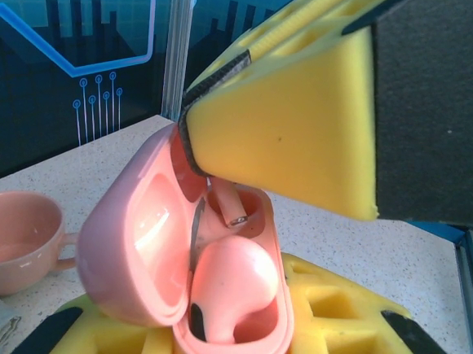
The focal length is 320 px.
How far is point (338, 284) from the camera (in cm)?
6.7
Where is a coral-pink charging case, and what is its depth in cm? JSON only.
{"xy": [133, 246], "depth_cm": 4.4}
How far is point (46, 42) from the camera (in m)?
0.508
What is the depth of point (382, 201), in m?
0.058
